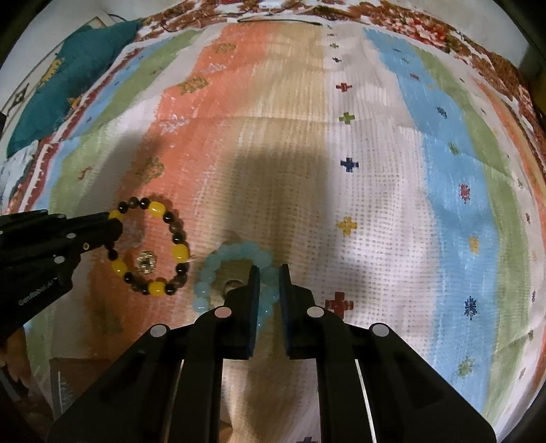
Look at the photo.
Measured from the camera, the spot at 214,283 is 14.1 centimetres away.
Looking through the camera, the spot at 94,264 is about 15.0 centimetres away.
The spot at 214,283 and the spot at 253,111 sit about 17.2 centimetres from each other.
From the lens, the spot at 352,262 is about 13.9 centimetres away.
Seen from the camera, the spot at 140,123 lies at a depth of 21.4 centimetres.
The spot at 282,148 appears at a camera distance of 17.8 centimetres.
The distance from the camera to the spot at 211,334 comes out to 6.6 centimetres.
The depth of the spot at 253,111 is 19.8 centimetres.
